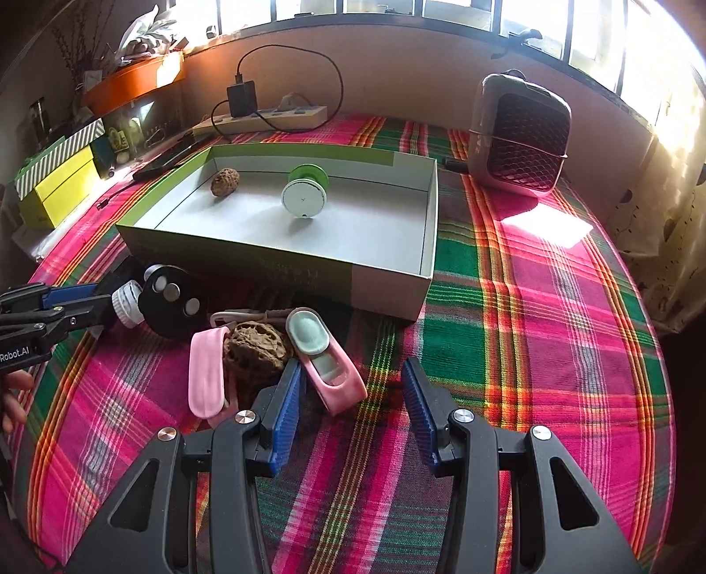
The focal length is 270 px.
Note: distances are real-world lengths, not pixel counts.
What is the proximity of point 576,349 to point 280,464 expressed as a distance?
0.183 metres

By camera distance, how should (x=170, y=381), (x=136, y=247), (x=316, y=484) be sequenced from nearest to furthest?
(x=316, y=484) < (x=170, y=381) < (x=136, y=247)

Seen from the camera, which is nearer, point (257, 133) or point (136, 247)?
point (136, 247)

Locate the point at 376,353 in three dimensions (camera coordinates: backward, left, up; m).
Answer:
(-0.135, -0.013, -0.029)

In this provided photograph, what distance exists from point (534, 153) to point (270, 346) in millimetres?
296

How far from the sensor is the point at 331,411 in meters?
0.104

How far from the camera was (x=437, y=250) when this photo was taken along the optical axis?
18.6cm

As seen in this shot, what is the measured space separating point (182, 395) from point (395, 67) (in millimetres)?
542

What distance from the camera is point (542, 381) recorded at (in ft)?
0.398

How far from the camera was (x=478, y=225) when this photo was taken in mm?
208

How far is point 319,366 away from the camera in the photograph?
0.110 m

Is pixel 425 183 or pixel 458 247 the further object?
pixel 425 183

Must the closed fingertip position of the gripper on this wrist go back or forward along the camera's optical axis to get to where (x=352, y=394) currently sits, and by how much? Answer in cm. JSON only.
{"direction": "back", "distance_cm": 2.4}

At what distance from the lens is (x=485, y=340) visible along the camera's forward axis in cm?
14.0

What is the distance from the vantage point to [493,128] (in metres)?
0.201

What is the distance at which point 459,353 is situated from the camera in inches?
5.33

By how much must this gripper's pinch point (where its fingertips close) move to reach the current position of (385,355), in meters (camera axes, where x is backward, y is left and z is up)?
(-0.005, -0.016, 0.007)

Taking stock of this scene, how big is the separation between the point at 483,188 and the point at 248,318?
0.872 feet

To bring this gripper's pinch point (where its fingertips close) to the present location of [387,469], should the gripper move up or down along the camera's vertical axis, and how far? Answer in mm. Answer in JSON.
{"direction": "down", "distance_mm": 38}

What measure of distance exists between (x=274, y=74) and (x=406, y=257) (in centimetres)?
51.3

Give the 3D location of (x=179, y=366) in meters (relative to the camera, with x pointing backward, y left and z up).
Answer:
(-0.126, 0.096, -0.039)

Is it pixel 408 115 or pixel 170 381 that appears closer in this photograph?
pixel 170 381

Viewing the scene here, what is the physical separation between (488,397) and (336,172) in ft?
0.736

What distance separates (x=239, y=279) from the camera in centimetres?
15.9

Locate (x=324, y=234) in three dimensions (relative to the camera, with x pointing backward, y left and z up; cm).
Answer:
(-19.2, 1.9, 4.4)

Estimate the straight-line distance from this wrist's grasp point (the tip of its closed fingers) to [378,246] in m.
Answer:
0.091

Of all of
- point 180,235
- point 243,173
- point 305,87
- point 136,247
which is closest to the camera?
point 180,235
